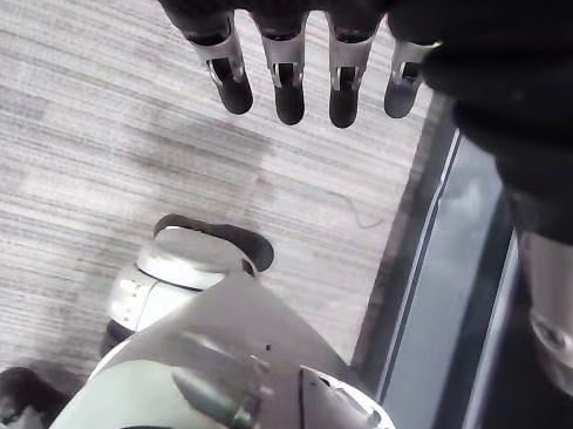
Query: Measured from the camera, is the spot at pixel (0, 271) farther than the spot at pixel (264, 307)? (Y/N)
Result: Y
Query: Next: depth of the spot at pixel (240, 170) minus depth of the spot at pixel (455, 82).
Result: Just about 53.6 cm.
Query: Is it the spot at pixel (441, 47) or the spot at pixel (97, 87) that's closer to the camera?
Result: The spot at pixel (441, 47), it seems.
